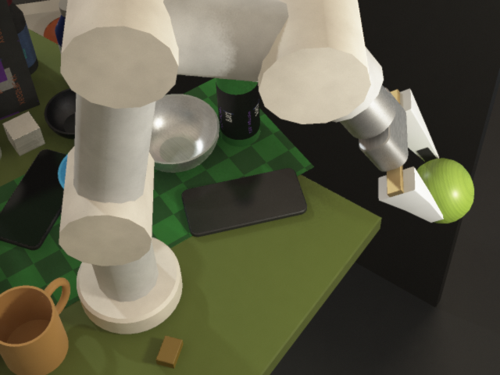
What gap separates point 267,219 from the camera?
3.897 feet

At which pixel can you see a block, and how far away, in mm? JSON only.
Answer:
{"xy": [23, 133], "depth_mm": 1254}

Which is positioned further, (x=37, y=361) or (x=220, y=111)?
(x=220, y=111)

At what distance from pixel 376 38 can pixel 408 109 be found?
52.7cm

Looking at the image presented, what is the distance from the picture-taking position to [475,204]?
205.4 cm

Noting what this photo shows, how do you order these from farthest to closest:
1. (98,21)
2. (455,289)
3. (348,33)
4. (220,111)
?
(455,289) → (220,111) → (348,33) → (98,21)

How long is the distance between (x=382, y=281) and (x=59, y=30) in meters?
0.969

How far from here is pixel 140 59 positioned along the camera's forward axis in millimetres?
743

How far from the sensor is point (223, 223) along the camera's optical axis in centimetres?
118.5

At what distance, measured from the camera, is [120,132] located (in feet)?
2.756

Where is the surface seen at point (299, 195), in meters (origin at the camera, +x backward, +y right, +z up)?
(-1.208, 0.066, -0.011)

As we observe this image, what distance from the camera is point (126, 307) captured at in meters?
1.084

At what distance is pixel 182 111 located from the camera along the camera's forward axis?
128.0cm

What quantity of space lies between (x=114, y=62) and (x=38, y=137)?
0.561 meters

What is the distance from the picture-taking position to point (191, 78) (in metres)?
1.862

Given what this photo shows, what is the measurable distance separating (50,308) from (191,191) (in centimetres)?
25.4

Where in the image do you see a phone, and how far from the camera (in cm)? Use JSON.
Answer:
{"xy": [33, 203], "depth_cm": 121.4}

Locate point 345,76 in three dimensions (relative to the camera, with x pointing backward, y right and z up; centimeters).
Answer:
(-77.9, 8.2, 9.5)

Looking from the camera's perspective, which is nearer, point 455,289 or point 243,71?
point 243,71
